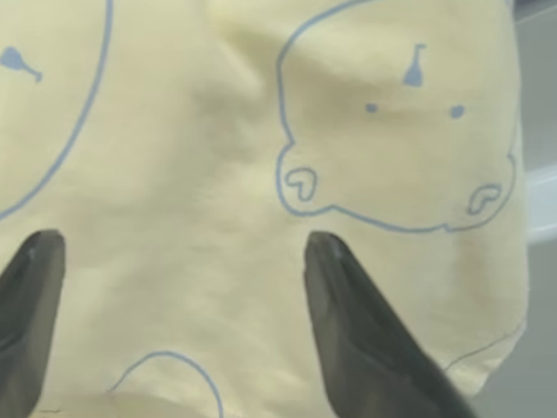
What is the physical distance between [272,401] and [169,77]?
108 millimetres

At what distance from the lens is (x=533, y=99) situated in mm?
193

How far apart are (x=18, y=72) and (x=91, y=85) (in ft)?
0.05

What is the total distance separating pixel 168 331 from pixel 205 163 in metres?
0.06

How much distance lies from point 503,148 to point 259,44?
7.2cm

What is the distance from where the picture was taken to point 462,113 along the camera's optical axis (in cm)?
15.7

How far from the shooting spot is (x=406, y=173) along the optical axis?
0.531 ft

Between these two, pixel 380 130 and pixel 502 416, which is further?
pixel 502 416

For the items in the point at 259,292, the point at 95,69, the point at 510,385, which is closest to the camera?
the point at 95,69

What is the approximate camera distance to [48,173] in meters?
0.14

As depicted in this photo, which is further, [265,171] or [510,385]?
[510,385]

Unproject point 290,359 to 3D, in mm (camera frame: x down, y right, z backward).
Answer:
(43, 3, -188)

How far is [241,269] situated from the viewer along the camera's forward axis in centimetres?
17.1

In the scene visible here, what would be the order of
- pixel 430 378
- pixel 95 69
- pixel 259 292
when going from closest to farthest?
pixel 430 378
pixel 95 69
pixel 259 292

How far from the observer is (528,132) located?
0.20 meters

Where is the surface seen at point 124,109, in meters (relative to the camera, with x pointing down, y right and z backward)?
(-0.022, -0.033, -0.133)

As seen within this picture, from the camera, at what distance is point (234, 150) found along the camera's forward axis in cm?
15.0

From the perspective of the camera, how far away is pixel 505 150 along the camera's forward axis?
0.552ft

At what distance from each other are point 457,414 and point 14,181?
10.0 cm

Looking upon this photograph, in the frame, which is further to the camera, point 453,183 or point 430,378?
point 453,183

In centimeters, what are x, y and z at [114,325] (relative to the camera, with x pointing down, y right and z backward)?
(3.2, -4.4, -17.0)

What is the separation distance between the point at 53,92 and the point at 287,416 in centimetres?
12.1

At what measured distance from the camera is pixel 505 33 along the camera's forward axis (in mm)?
155
